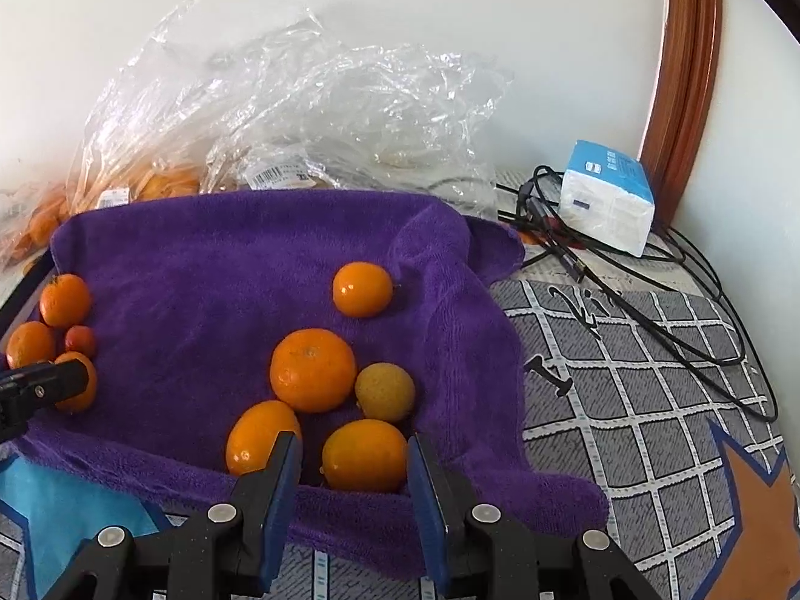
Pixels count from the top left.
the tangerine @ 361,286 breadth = 0.032 m
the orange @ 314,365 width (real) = 0.039 m
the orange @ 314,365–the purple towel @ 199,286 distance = 0.124 m
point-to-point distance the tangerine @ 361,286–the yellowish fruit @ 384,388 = 0.063 m
